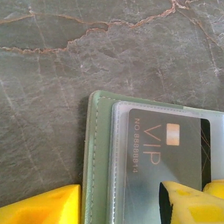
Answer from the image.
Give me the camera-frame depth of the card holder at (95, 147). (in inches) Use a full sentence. The estimated depth of the card holder at (95, 147) from the camera is 3.7 in.
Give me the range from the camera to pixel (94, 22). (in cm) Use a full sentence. In camera coordinates, pixel (94, 22) has a depth of 10.8 cm.
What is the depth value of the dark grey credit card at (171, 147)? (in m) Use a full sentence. The camera sees the dark grey credit card at (171, 147) at a depth of 0.105 m.
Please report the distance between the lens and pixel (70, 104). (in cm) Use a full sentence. The z-distance from the camera to pixel (70, 104) is 9.7 cm.
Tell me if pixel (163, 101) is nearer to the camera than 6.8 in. yes
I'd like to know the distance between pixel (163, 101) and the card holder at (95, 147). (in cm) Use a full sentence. The real-world distance between pixel (163, 101) and the card holder at (95, 147) is approximately 5.1 cm.
